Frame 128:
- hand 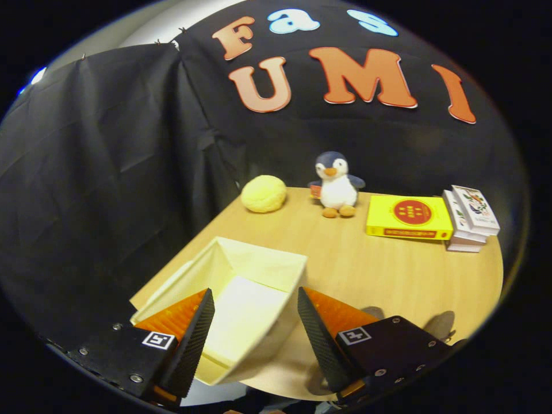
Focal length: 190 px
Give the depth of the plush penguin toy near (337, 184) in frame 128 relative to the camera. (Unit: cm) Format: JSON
{"value_cm": 59.1}
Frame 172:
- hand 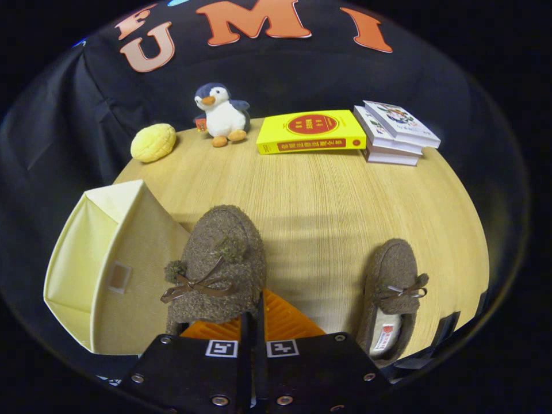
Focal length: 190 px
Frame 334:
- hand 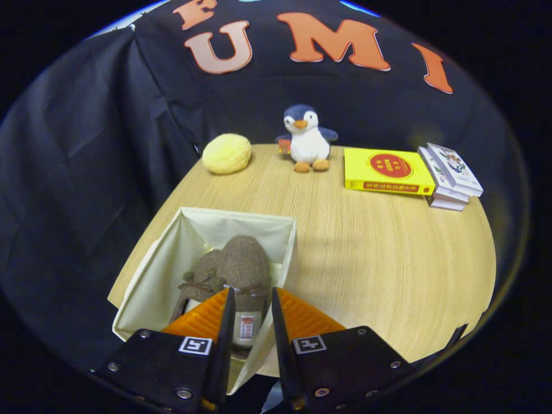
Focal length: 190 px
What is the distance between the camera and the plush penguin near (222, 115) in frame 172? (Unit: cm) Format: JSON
{"value_cm": 46.8}
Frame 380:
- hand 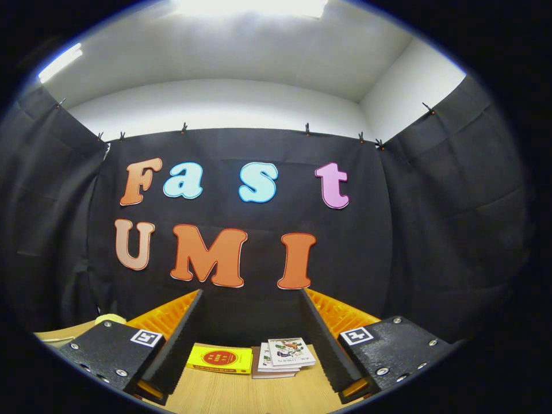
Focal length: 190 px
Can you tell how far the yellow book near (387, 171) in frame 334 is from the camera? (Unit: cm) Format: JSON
{"value_cm": 46.9}
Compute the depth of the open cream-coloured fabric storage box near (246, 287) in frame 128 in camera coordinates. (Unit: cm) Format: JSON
{"value_cm": 39.9}
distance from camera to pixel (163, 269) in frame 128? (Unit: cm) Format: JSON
{"value_cm": 50.0}
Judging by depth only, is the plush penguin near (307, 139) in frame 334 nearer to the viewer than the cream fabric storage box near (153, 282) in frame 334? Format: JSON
{"value": false}
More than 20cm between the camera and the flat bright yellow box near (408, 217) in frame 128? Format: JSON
{"value": true}
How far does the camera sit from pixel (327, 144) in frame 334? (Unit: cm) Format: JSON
{"value_cm": 55.5}
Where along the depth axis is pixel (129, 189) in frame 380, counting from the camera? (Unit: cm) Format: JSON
{"value_cm": 90.5}
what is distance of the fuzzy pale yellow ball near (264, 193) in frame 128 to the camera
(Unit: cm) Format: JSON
{"value_cm": 65.7}
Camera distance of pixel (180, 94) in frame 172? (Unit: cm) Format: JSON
{"value_cm": 62.8}
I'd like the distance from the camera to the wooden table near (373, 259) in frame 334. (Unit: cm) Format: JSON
{"value_cm": 35.0}
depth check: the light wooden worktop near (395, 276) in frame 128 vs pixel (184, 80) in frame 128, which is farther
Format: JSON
{"value": "pixel (184, 80) in frame 128"}
